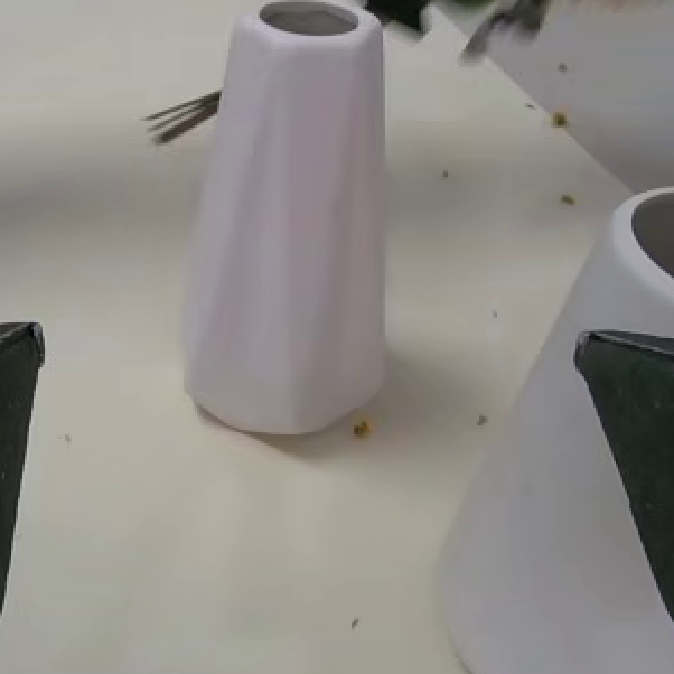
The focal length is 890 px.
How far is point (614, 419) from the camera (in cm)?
9.9
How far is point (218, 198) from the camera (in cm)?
28.0
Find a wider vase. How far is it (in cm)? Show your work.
Pixel: (285, 274)
Endpoints: (285, 3), (285, 433)
Apparent span = 433 - 3 = 430 px
Actual span ≈ 14.1 cm
Distance = focal length * actual span / apparent span = 890 * 14.1 / 430 = 29.2 cm
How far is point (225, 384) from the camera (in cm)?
30.5
